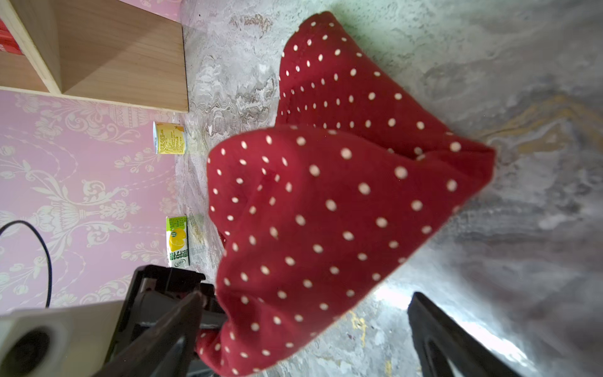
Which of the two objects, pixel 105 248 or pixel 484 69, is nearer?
pixel 484 69

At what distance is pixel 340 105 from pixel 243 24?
0.219 meters

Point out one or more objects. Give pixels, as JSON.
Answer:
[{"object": "cloth", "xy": [326, 203]}]

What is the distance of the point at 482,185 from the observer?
8.7 centimetres

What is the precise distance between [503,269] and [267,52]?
9.78 inches

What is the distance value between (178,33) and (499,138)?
0.659 metres

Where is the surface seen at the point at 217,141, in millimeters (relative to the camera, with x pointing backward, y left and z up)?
(-359, 143, 70)

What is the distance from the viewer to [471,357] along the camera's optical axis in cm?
6.2

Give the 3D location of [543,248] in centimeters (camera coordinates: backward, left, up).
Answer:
(-8.3, -9.5, -2.3)

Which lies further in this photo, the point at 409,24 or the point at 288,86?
the point at 288,86

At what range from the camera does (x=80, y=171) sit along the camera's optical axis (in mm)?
586

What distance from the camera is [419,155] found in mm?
97

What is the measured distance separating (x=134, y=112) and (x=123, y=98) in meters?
0.286

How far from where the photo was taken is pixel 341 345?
167 millimetres

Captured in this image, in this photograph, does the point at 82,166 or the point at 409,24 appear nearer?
the point at 409,24

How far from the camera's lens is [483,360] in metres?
0.061

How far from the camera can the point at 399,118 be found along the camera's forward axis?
0.352 ft

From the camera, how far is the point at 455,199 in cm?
8.4
